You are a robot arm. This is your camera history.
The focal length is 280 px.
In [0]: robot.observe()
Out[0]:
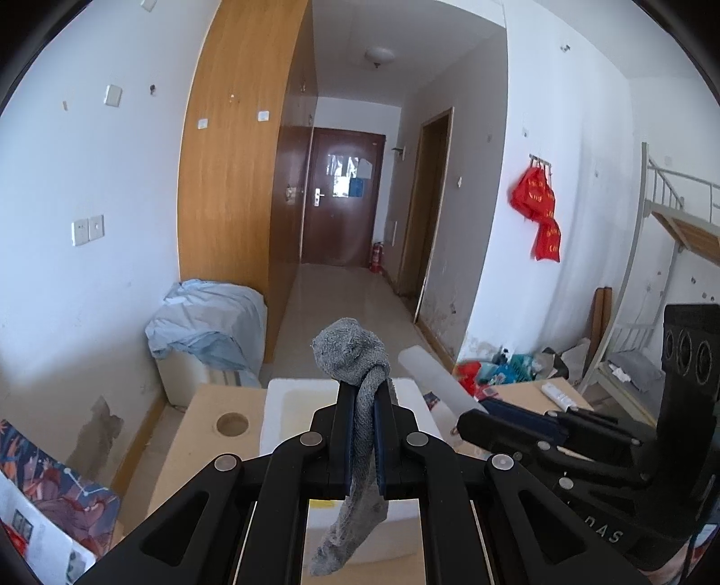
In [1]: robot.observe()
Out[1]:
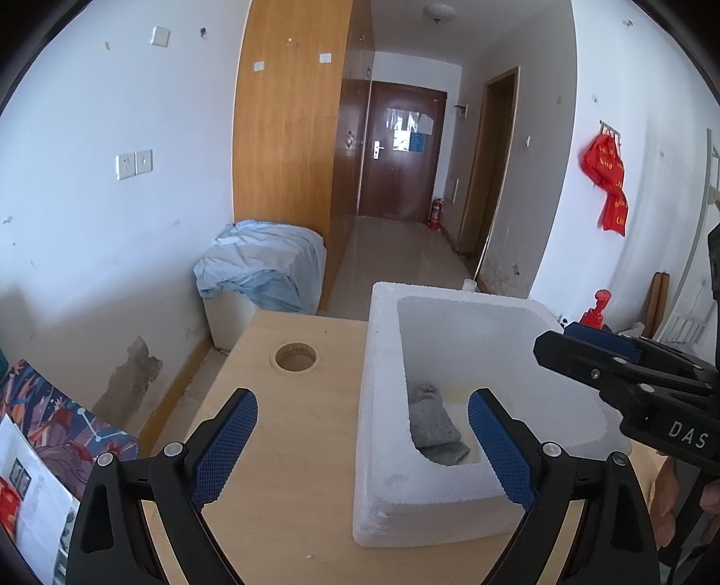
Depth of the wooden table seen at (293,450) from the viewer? From the viewpoint of this photo, the wooden table seen at (293,450) is 0.9 ft away.
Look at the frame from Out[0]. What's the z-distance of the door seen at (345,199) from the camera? Seen from the camera, the door seen at (345,199) lies at a depth of 12.3 ft.
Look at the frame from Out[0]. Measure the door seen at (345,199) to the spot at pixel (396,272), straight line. Straight-line distance, the door seen at (345,199) to the spot at pixel (396,272): 4.6 ft.
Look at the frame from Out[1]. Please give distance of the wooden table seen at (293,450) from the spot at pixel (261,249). The direct distance between the wooden table seen at (293,450) and the spot at pixel (261,249) works out to 3.9 ft.
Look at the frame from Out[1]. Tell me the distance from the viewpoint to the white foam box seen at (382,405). Seen from the camera, the white foam box seen at (382,405) lies at a depth of 0.4 ft.
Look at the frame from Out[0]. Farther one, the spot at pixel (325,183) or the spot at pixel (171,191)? Of the spot at pixel (325,183) and the spot at pixel (171,191), the more remote from the camera is the spot at pixel (325,183).
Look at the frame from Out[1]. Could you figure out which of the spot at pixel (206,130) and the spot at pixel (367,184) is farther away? Of the two, the spot at pixel (206,130) and the spot at pixel (367,184), the farther is the spot at pixel (367,184).
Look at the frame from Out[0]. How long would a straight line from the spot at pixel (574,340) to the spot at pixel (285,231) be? The direct distance between the spot at pixel (574,340) and the spot at pixel (285,231) works out to 9.0 ft.
